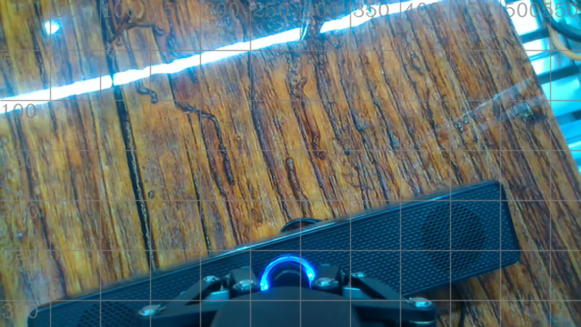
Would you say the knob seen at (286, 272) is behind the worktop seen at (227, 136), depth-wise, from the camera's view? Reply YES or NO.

NO.

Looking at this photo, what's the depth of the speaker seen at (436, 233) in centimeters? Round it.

Around 27 cm.

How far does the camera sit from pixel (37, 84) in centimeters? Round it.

That's 33 cm.

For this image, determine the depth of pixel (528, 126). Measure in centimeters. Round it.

Roughly 36 cm from the viewpoint.

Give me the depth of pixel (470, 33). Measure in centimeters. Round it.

About 37 cm.

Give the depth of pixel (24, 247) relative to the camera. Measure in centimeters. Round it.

It's roughly 31 cm from the lens.

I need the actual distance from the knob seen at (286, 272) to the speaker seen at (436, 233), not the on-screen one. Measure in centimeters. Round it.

The distance is about 11 cm.

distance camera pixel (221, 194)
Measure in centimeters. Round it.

33 cm or so.

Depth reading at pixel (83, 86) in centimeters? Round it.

Its depth is about 34 cm.

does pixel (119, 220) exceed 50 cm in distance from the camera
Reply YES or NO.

NO.

